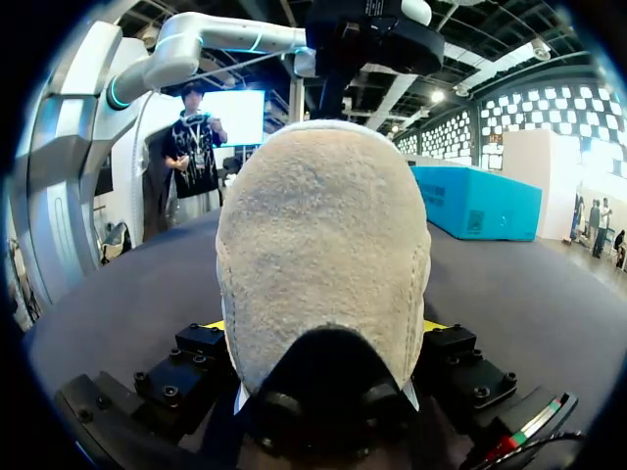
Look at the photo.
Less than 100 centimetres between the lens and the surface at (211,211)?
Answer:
Yes
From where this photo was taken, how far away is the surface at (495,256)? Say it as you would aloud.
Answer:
Twenty-six centimetres
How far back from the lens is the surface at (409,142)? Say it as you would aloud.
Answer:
Six hundred thirty-nine centimetres
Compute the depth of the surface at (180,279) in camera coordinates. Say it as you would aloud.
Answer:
Twenty centimetres
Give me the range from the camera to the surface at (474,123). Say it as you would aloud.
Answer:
Four hundred thirty-four centimetres
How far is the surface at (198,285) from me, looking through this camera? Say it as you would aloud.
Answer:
Nineteen centimetres
